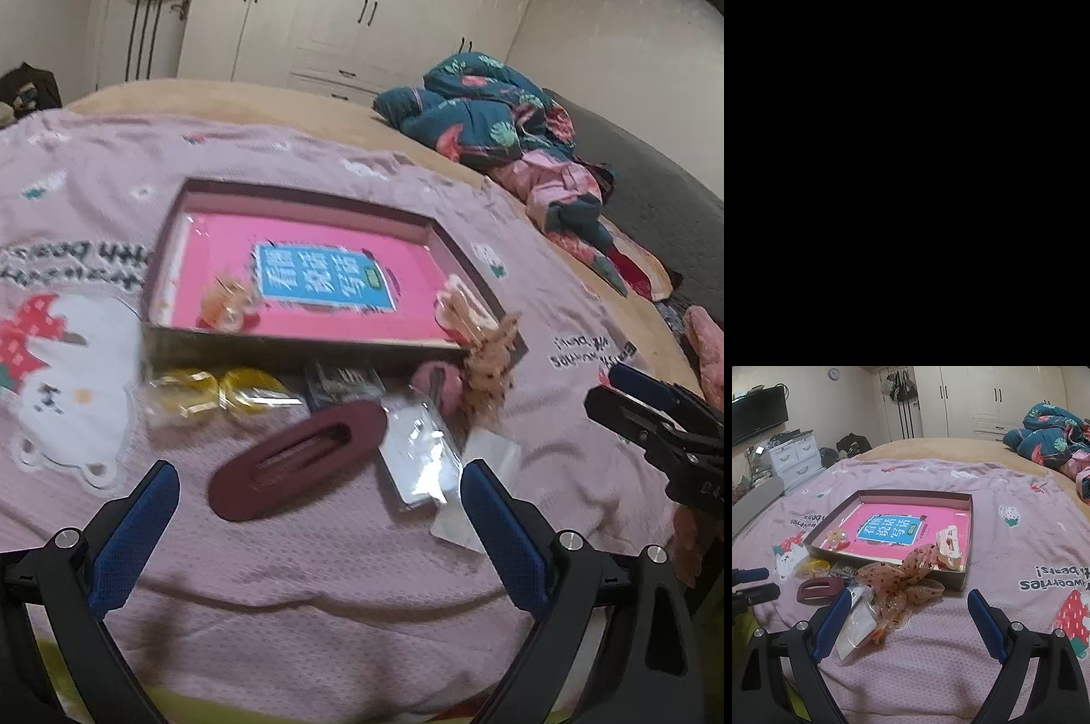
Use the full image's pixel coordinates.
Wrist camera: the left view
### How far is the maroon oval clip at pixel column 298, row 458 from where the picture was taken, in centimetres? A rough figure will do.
18 cm

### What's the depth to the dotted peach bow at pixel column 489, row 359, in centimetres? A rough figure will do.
21 cm

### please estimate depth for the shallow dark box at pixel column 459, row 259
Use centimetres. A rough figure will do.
37 cm

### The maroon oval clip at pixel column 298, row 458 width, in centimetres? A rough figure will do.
3 cm

